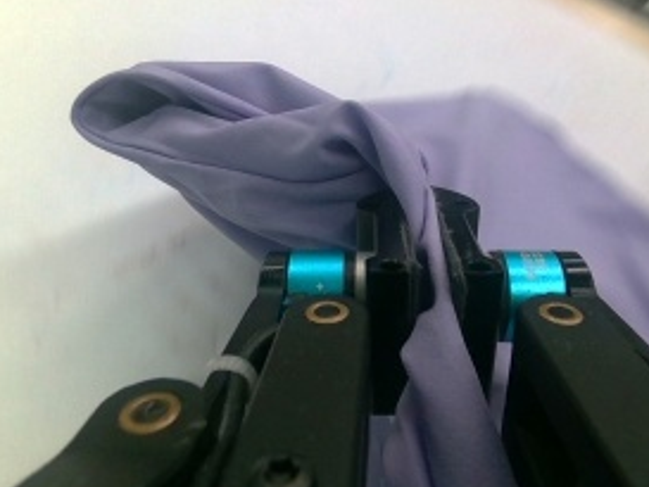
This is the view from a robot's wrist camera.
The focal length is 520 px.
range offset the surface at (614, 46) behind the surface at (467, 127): 10.8 cm
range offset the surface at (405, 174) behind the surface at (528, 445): 2.8 cm
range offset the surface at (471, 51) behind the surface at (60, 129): 9.8 cm
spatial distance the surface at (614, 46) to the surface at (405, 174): 33.9 cm
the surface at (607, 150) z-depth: 25.6 cm
